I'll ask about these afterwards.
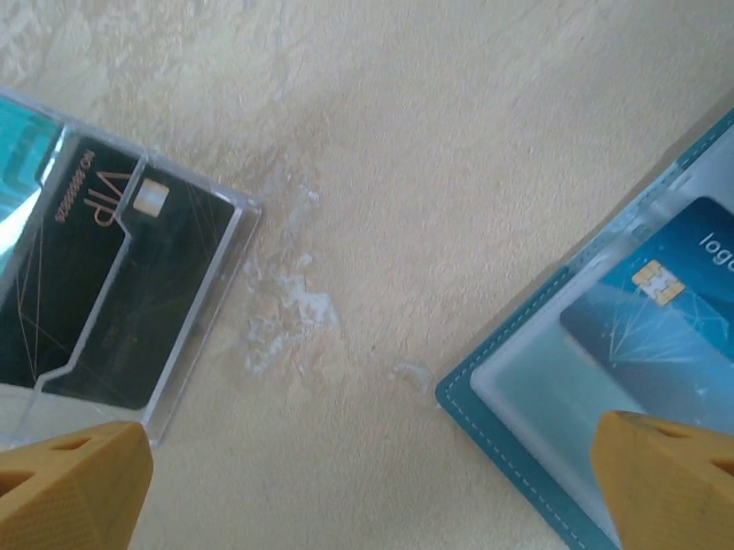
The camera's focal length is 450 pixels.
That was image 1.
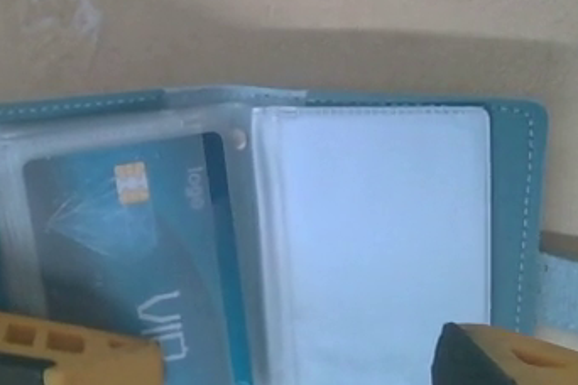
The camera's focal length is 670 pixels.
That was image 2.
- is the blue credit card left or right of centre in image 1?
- right
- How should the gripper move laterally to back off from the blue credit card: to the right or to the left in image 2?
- right
